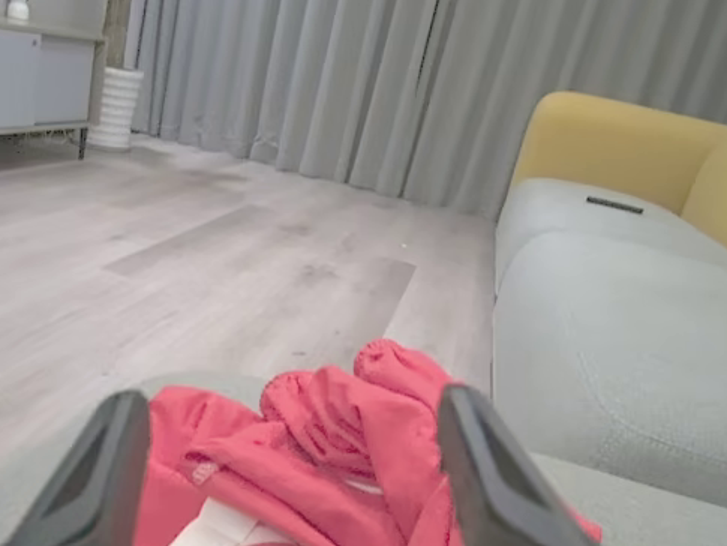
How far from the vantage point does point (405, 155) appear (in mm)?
3947

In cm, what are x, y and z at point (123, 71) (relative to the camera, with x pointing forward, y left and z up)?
(327.8, 107.3, 90.1)

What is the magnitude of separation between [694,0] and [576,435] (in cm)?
342.5

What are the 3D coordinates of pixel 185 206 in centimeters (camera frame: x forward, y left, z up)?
(265.4, 65.0, 24.2)

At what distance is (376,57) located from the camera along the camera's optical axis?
3.876 meters

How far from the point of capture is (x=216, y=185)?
3.182 meters

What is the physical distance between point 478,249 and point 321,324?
1.420 metres

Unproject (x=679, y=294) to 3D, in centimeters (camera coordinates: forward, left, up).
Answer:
(119.7, -49.2, -3.7)

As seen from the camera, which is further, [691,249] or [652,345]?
[691,249]

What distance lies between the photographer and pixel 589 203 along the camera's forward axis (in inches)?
85.18

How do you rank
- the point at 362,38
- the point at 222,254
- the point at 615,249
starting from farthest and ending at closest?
the point at 362,38 > the point at 222,254 > the point at 615,249

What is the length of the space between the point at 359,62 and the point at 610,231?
244.0cm

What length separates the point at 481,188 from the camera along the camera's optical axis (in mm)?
3933

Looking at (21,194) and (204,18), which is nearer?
(21,194)

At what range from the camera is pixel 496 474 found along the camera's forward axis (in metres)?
0.088

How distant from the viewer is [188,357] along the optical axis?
1.406 m

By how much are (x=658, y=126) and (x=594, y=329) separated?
214.6 cm

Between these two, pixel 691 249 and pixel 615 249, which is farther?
pixel 691 249

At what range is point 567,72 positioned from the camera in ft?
12.328

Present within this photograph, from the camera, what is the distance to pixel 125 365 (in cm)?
131.6

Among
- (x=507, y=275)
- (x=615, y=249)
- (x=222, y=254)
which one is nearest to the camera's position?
(x=615, y=249)

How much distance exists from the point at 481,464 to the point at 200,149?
13.370 ft

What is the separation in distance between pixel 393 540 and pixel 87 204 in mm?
2306
